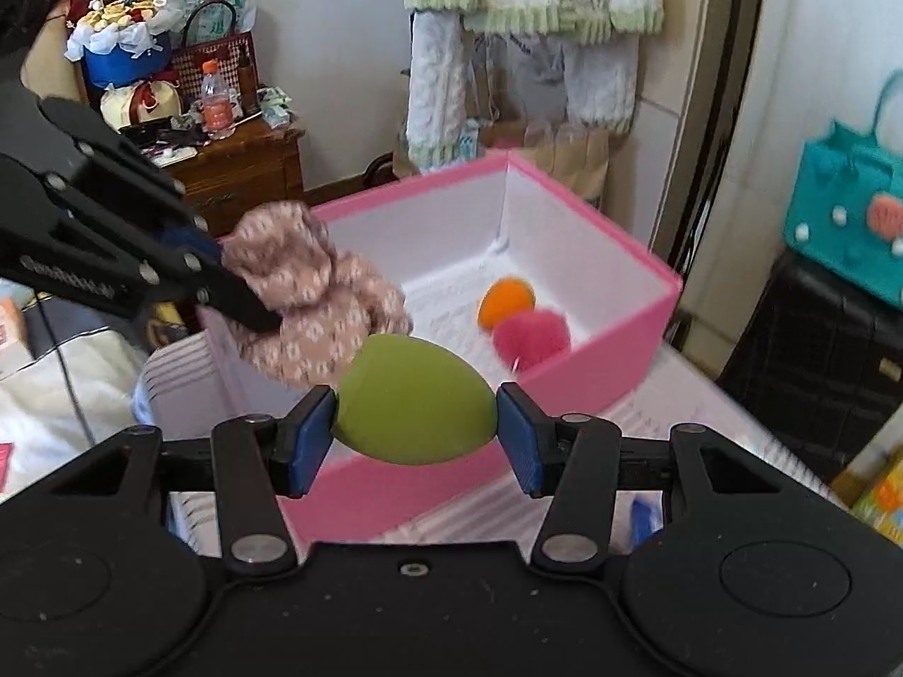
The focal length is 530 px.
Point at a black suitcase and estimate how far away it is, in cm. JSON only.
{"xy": [825, 361], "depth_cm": 68.9}
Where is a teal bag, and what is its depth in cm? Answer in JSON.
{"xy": [856, 185], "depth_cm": 58.5}
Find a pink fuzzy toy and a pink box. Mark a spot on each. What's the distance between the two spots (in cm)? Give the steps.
Pink fuzzy toy: pixel (534, 336), depth ~ 39.1 cm
Pink box: pixel (444, 233), depth ~ 47.3 cm
Difference across the image ~ 10.5 cm
Depth difference = 47.3 - 39.1 = 8.2 cm
Distance = sqrt(difference across the image**2 + depth difference**2) = sqrt(10.5**2 + 8.2**2) = 13.3 cm
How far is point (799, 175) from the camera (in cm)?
66.9
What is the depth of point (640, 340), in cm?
33.2
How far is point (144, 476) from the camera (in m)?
0.075
